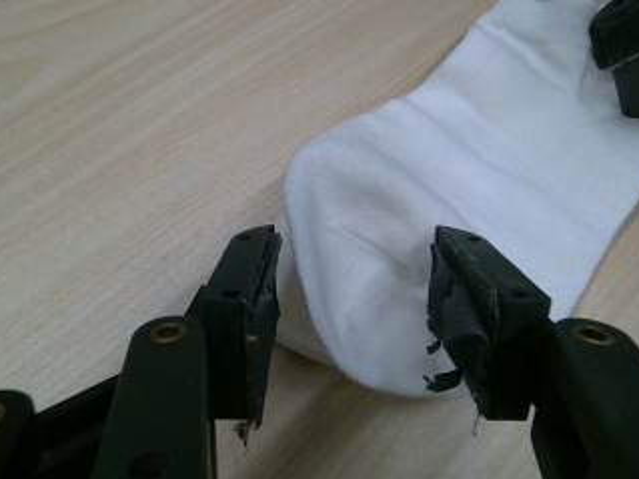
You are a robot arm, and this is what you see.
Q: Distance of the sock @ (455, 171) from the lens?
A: 13.3cm
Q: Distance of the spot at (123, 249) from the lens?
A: 12.2cm
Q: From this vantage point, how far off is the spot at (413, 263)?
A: 10.7cm
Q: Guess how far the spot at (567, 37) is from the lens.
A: 17.2cm
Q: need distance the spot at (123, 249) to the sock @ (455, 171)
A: 10.0cm
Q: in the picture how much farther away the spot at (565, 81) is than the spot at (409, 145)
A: 3.3cm
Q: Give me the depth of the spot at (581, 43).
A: 17.1cm
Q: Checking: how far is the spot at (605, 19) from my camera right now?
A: 16.1cm
